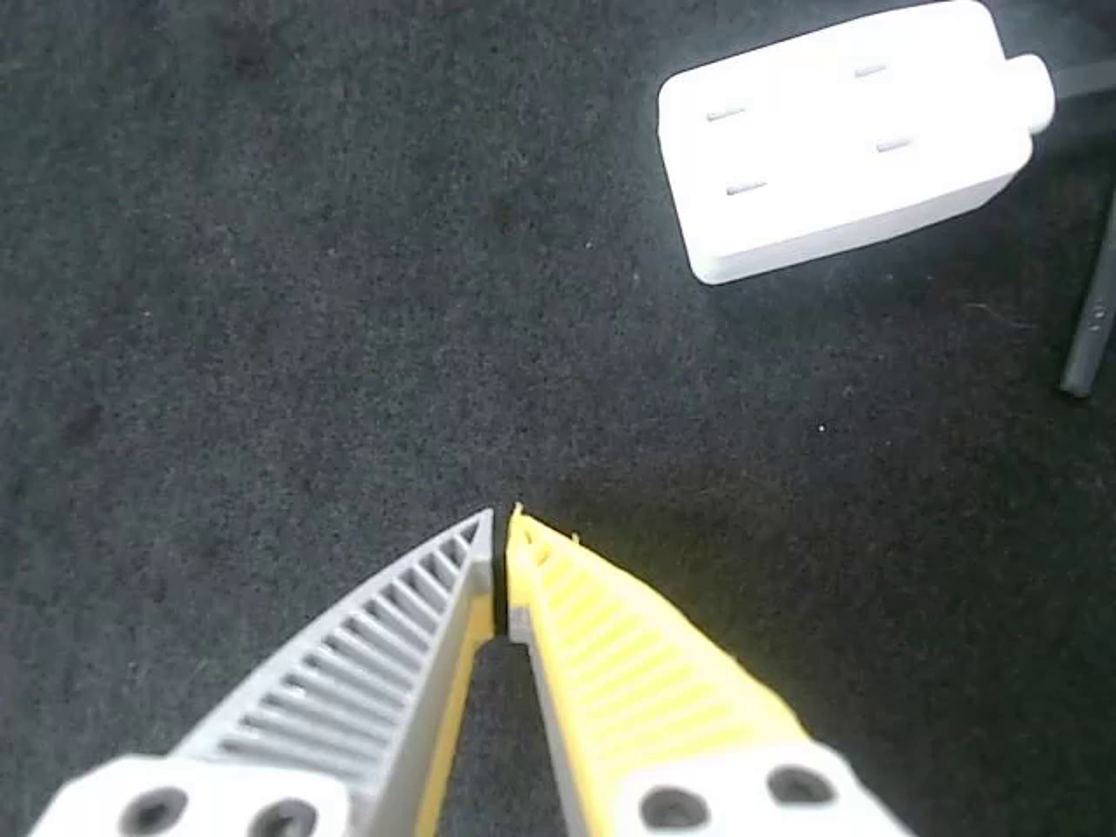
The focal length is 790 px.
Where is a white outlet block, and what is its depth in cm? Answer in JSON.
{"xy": [862, 131], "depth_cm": 11.5}
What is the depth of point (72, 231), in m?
0.15
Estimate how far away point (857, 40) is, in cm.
11.7
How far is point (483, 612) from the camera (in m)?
0.11
